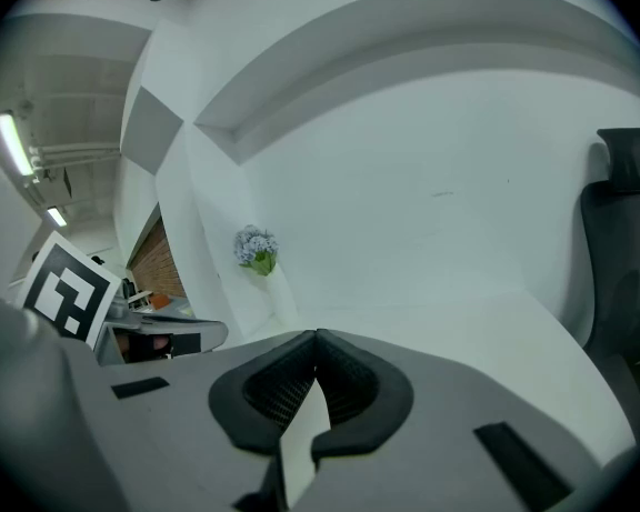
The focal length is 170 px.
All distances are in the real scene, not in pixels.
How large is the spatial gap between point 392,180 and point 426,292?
0.297 m

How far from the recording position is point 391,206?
1.225 ft

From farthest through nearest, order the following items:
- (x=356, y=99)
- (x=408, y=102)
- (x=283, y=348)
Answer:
1. (x=356, y=99)
2. (x=408, y=102)
3. (x=283, y=348)

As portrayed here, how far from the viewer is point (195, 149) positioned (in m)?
0.388

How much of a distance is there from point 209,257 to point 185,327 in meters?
0.370

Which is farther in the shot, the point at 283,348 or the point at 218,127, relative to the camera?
the point at 218,127

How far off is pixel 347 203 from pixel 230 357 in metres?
0.412

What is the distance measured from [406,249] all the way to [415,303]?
155 millimetres

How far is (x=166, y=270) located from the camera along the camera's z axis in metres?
1.235

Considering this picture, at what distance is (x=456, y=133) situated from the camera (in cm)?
25.7

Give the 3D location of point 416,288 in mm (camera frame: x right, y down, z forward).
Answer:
(251, 86, 402)

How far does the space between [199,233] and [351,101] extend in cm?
55.8

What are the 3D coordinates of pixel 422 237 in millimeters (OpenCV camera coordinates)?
(245, -43, 362)

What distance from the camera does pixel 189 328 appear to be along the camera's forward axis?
0.426 feet

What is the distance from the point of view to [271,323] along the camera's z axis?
53.3 cm

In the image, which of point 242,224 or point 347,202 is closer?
point 347,202

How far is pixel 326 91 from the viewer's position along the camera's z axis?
33.9 centimetres

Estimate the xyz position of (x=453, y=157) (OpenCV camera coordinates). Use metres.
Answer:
(0.299, -0.216, 0.278)

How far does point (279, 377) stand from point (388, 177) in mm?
418

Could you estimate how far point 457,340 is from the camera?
0.264m

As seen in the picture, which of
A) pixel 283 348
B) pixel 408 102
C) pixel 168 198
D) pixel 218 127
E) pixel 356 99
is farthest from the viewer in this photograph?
pixel 168 198

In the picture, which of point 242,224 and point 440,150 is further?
point 242,224

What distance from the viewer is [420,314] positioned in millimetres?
377
